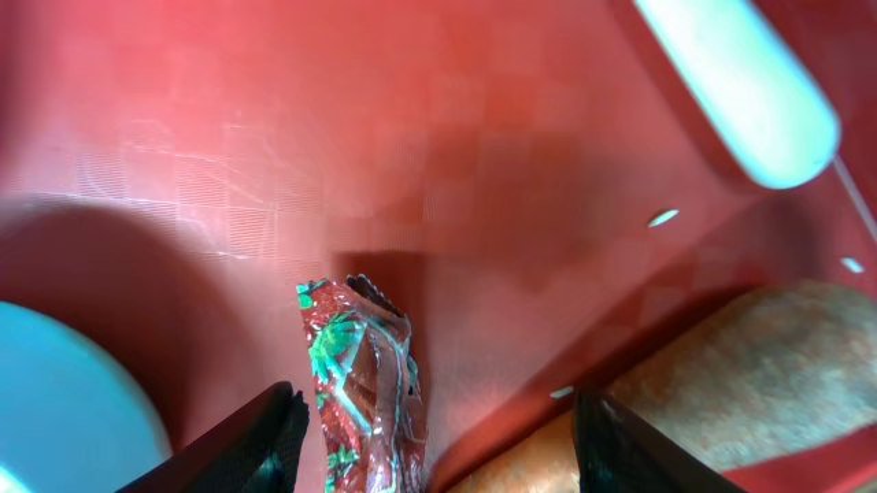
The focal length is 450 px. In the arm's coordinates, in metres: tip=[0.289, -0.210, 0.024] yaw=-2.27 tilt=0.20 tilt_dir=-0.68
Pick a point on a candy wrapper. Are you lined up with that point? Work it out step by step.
Candy wrapper: at (358, 329)
Spot straight below the gripper: (436, 334)
Error right in the image ≈ -0.016 m
Error up in the image ≈ 0.015 m
Image right, in the arm's axes = (cos(yaw), sin(yaw)) = (cos(-2.27), sin(-2.27)) = (-0.644, -0.765)
Image up, in the arm's axes = (-sin(yaw), cos(yaw)) = (0.765, -0.644)
Move = error right × image right + error up × image up = -0.016 × (-0.644, -0.765) + 0.015 × (0.765, -0.644) = (0.022, 0.003) m
Target = tip + move = (0.289, -0.210) + (0.022, 0.003) = (0.311, -0.207) m
Distance to move = √(0.022² + 0.003²) = 0.022 m
Lined up (within 0.02 m)? 0.022 ≥ 0.02, so no
